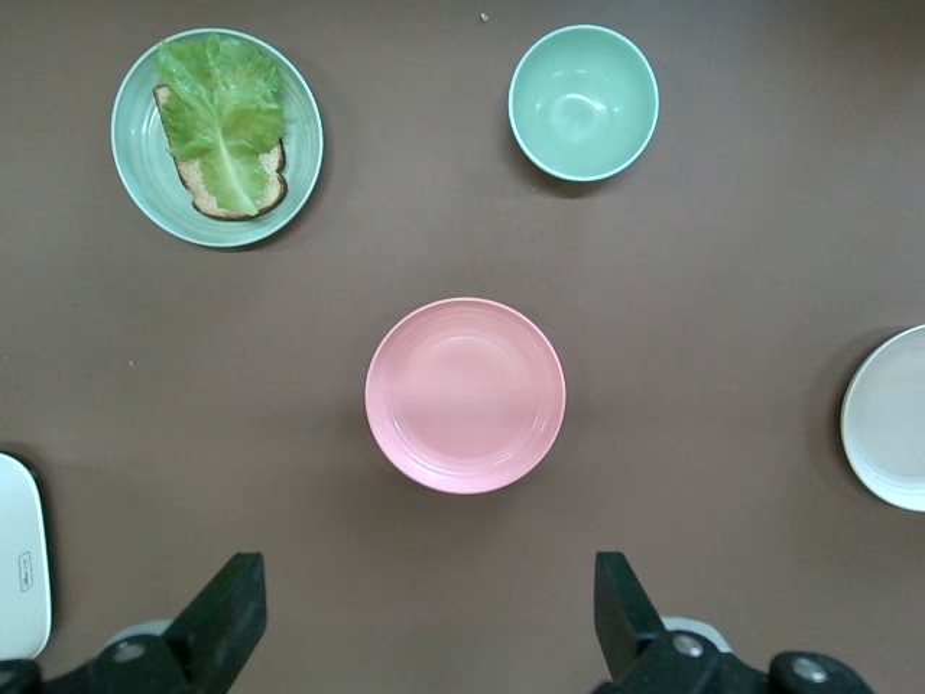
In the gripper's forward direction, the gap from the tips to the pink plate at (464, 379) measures 413mm.
